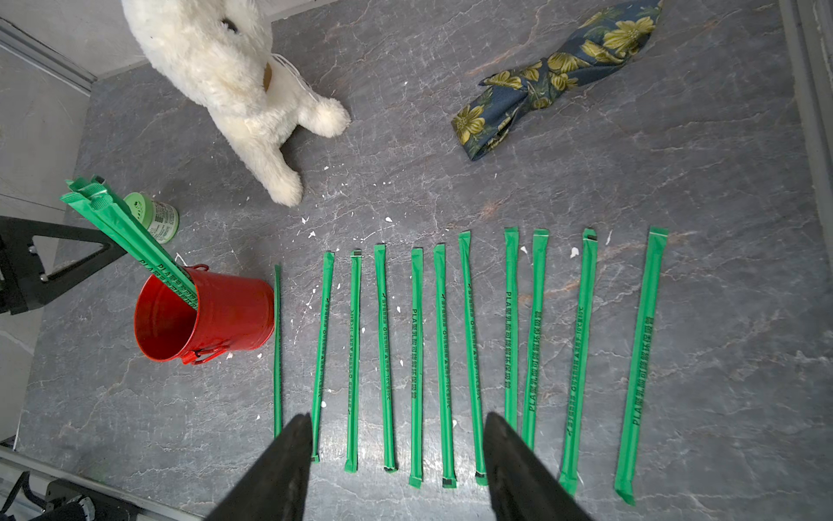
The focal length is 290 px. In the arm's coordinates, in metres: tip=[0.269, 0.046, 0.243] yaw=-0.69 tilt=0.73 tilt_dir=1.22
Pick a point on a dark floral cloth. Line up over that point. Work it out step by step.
Dark floral cloth: pixel (608, 38)
Where the gripper would land: (465, 360)
Offset right in the image: about 0.152 m
Offset up in the image: about 0.281 m
Image right, in the arm's axes = (cos(yaw), sin(yaw)) = (cos(-0.69), sin(-0.69)) = (0.771, -0.637)
Image up, in the arm's axes = (-sin(yaw), cos(yaw)) = (0.637, 0.771)
Move = offset right * image right + offset up * image up = 0.152 * (0.771, -0.637) + 0.281 * (0.637, 0.771) = (0.296, 0.120) m
Goal = tip + move = (0.269, 0.046) + (0.296, 0.120) = (0.565, 0.166) m
Length of the move = sqrt(0.296^2 + 0.120^2) = 0.319 m
Lined up already (within 0.02 m)? 0.319 >= 0.02, so no
